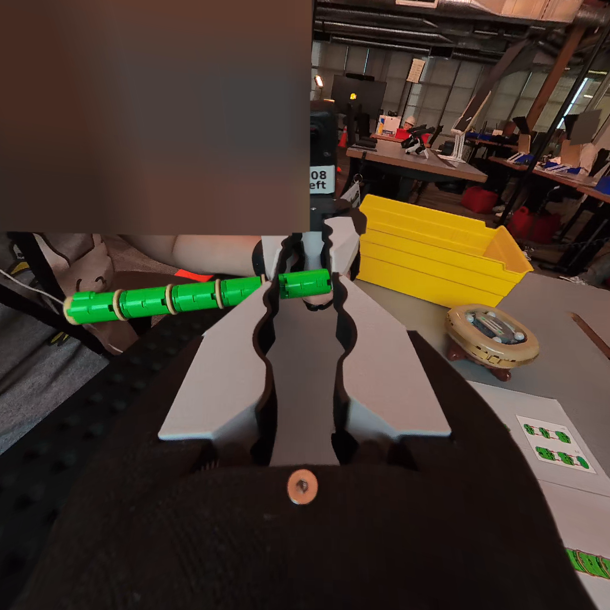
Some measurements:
* **deeper object, the surface at (189,496) vs the surface at (327,0):** surface at (327,0)
* **closest between the surface at (389,534) and the surface at (240,413):** surface at (389,534)
* **further back: the surface at (131,266) or the surface at (388,445):** surface at (131,266)
* **distance from camera to the surface at (2,550) (centimeters):** 14.9
